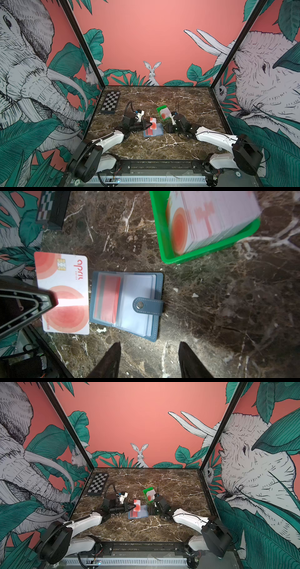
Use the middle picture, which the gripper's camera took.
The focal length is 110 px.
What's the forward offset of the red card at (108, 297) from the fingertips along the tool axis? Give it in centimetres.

About 11.5 centimetres.

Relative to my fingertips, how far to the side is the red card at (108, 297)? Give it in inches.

Probably 3.2 inches left.

